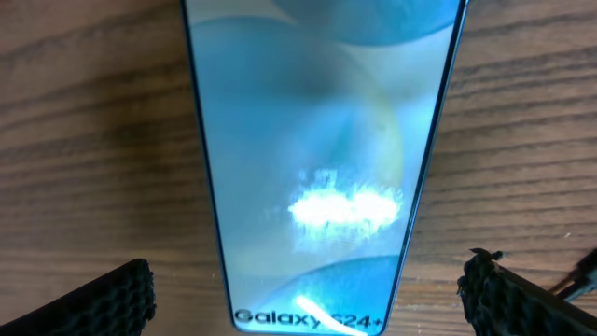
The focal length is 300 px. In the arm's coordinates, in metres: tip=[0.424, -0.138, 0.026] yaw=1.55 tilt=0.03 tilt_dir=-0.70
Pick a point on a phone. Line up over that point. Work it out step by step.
Phone: pixel (322, 71)
Where the gripper would land: (298, 230)
Offset right in the image: about 0.006 m
Offset up in the image: about 0.059 m
Image right, in the arm's axes = (cos(yaw), sin(yaw)) = (cos(1.55), sin(1.55)) = (0.021, 1.000)
Image up, in the arm's axes = (-sin(yaw), cos(yaw)) = (-1.000, 0.021)
Move = offset right * image right + offset up * image up = 0.006 * (0.021, 1.000) + 0.059 * (-1.000, 0.021) = (-0.059, 0.007) m
Target = tip + move = (0.424, -0.138) + (-0.059, 0.007) = (0.365, -0.131) m
Distance to move = sqrt((-0.059)^2 + 0.007^2) = 0.059 m
Already lined up (within 0.02 m)? 0.059 >= 0.02, so no
